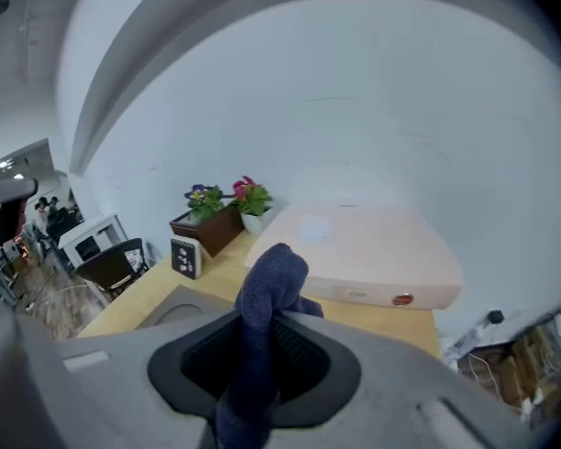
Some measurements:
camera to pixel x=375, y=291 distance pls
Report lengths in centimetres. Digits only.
18
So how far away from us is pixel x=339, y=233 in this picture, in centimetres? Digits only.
28
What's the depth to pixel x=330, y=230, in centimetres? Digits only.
29
